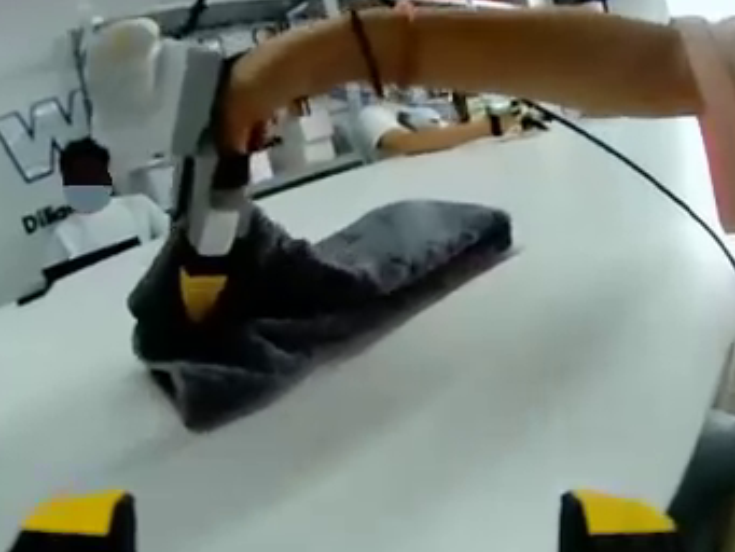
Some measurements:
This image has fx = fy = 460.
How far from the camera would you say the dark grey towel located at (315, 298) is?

It's 329 millimetres away.

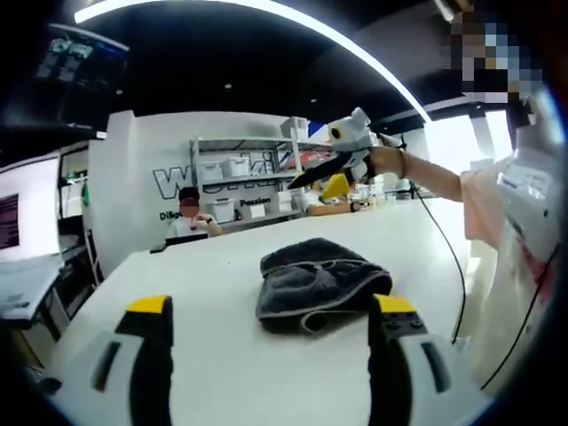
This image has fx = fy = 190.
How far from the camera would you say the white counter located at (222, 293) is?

It's 382 millimetres away.

